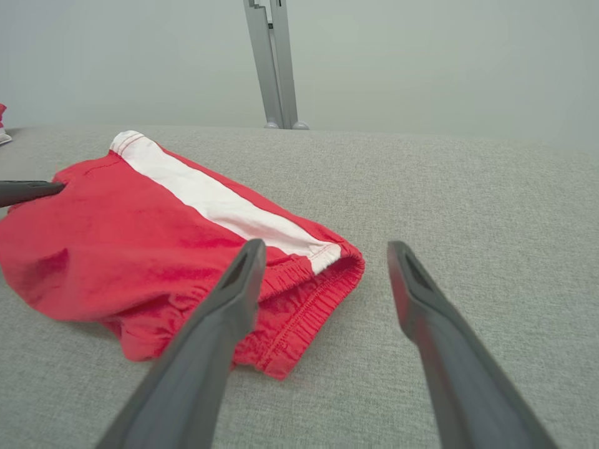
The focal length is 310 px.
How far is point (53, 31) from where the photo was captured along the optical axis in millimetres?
683

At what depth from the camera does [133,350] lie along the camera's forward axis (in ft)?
0.577

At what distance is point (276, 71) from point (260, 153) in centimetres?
37.6

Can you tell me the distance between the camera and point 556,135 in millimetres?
618

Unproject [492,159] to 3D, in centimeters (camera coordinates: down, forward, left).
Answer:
(-7.2, 32.7, -21.4)

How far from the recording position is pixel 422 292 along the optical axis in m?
0.080

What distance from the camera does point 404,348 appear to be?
0.186 metres

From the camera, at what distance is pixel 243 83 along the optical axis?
0.684 m

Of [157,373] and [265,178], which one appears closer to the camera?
[157,373]

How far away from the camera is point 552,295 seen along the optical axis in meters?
0.201

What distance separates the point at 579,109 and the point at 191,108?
0.849 metres

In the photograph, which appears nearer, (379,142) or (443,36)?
(379,142)

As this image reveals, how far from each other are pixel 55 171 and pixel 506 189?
502mm

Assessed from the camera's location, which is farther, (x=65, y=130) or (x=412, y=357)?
(x=65, y=130)

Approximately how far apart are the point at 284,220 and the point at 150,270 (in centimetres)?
9.2

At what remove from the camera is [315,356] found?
0.618 feet

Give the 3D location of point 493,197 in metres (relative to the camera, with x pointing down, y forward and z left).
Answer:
(-0.025, 0.277, -0.181)

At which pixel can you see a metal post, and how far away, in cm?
(274,62), 64.2 cm
